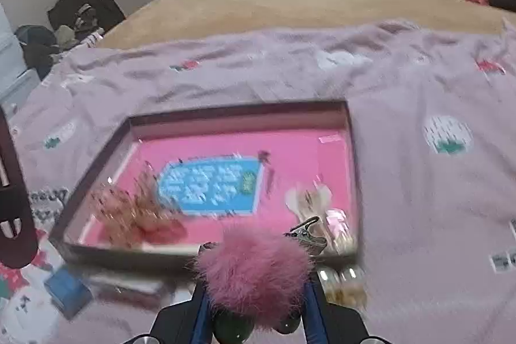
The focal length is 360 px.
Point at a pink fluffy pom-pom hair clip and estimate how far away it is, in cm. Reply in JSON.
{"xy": [253, 271], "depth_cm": 10.2}
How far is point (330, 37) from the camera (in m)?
0.605
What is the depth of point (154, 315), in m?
0.278
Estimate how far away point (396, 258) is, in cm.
27.8
